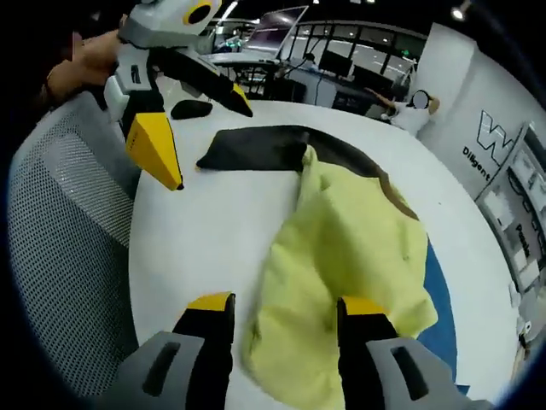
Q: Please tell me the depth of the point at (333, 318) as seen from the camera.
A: about 0.118 m
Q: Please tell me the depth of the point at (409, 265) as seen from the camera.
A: about 0.180 m
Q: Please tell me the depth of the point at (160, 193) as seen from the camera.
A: about 0.182 m
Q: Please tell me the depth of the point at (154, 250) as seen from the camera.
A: about 0.139 m
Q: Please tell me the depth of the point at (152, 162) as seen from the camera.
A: about 0.072 m
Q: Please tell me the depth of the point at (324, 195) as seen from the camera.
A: about 0.132 m
